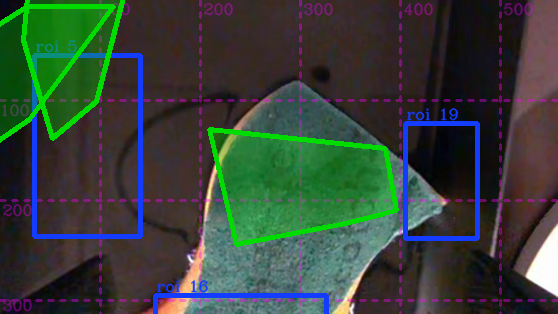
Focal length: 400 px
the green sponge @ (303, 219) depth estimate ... 5 inches
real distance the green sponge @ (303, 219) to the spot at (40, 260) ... 4 inches
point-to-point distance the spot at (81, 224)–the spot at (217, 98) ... 3 inches
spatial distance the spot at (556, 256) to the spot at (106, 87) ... 7 inches
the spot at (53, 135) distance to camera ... 6 inches
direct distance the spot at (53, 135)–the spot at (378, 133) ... 5 inches
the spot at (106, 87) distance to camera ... 6 inches
